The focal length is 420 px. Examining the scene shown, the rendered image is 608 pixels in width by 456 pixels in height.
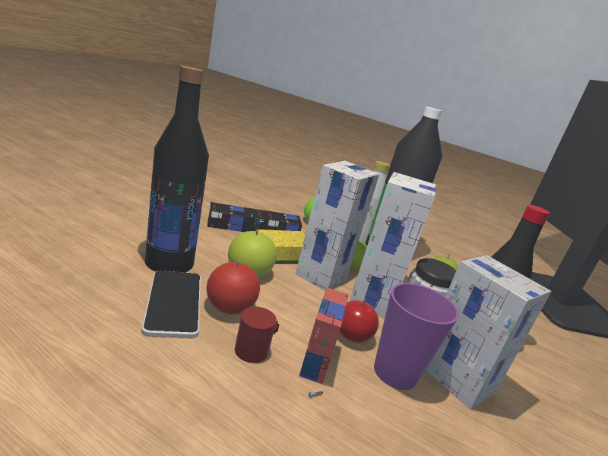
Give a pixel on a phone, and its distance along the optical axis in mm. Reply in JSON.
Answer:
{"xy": [173, 305], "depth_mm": 564}

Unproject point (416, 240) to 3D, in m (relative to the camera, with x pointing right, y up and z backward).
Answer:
(0.166, -0.018, -0.611)

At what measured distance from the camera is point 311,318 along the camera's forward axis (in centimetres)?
62.4

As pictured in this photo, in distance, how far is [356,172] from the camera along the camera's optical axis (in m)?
0.651

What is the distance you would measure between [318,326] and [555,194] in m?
0.776

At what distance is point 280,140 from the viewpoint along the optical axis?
165.6 cm

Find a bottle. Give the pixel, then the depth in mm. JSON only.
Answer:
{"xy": [178, 182], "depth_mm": 582}

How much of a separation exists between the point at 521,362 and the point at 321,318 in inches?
14.74

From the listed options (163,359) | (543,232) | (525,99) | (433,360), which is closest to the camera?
(163,359)

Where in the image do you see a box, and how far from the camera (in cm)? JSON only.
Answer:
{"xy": [393, 239], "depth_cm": 62.2}

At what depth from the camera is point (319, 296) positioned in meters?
0.682

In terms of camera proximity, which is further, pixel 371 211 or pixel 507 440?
pixel 371 211

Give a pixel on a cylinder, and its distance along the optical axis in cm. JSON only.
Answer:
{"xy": [254, 334], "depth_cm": 49.4}

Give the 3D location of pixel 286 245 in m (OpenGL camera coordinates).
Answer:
(-0.030, -0.032, -0.740)

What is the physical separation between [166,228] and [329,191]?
0.826 feet

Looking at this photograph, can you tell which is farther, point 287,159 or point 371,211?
point 287,159

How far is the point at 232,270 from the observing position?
56.6 centimetres

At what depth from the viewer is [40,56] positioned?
2165mm

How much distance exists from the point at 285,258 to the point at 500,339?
14.97 inches

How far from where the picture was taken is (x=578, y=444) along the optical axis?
51.2cm

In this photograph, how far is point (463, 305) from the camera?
520 millimetres
